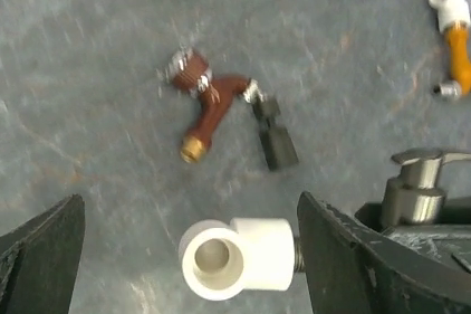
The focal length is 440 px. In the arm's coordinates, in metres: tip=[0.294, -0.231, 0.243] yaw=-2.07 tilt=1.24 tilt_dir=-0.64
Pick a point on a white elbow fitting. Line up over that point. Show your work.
White elbow fitting: pixel (246, 254)
Where the gripper would land: (86, 260)
Offset right in the picture: about 0.048 m
Offset up in the picture: about -0.010 m
Picture right, in the arm's axes = (cos(yaw), sin(yaw)) = (cos(-2.07), sin(-2.07)) = (-0.479, -0.878)
Picture up, in the arm's axes = (-sin(yaw), cos(yaw)) = (0.878, -0.479)
Move = offset right * picture right + offset up * picture up = 0.048 * (-0.479, -0.878) + (-0.010) * (0.878, -0.479) = (-0.032, -0.037) m
New position = tip + move = (0.294, -0.231) + (-0.032, -0.037) = (0.262, -0.268) m
Distance to move = sqrt((-0.032)^2 + (-0.037)^2) = 0.049 m
Lined up already (within 0.02 m)? 0.049 >= 0.02, so no
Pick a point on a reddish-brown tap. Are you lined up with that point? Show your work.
Reddish-brown tap: pixel (188, 72)
Where the gripper would land: (86, 260)
Offset right in the picture: about 0.070 m
Offset up in the picture: about 0.162 m
Picture right, in the arm's axes = (cos(yaw), sin(yaw)) = (cos(-2.07), sin(-2.07)) = (-0.479, -0.878)
Picture up, in the arm's axes = (-sin(yaw), cos(yaw)) = (0.878, -0.479)
Move = offset right * picture right + offset up * picture up = 0.070 * (-0.479, -0.878) + 0.162 * (0.878, -0.479) = (0.109, -0.139) m
New position = tip + move = (0.294, -0.231) + (0.109, -0.139) = (0.403, -0.370) m
Distance to move = sqrt(0.109^2 + (-0.139)^2) = 0.177 m
Lined up (within 0.02 m)? 0.177 >= 0.02, so no
